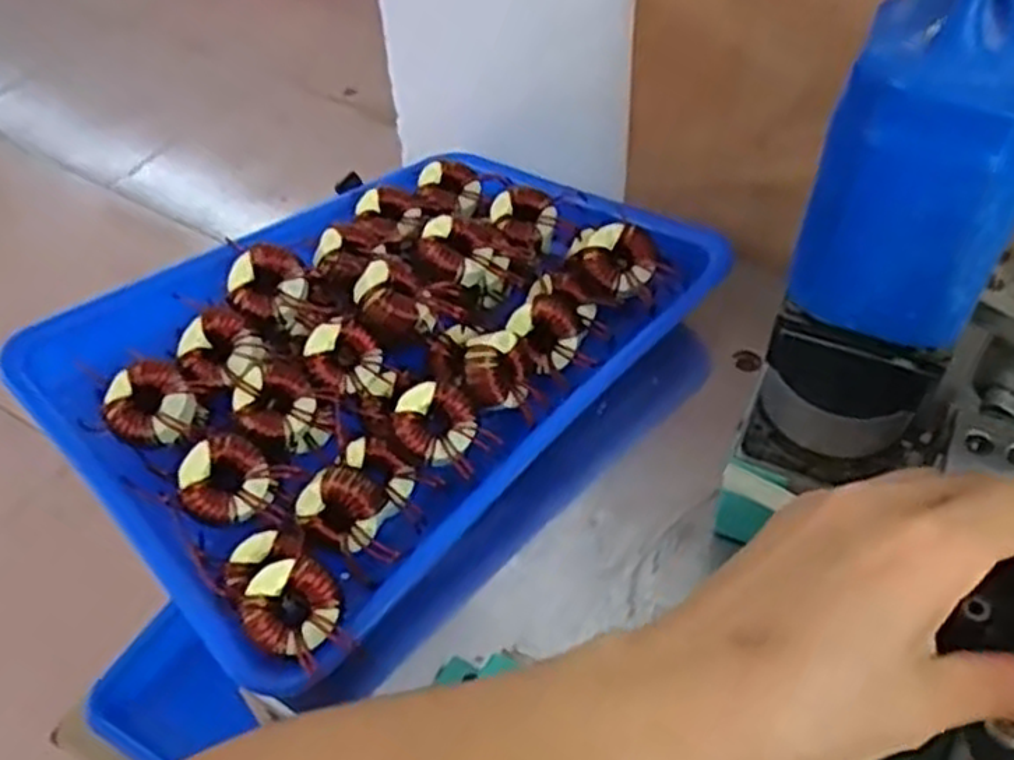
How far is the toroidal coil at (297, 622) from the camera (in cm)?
38.1
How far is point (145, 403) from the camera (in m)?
0.430
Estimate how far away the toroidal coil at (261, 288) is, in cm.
47.9
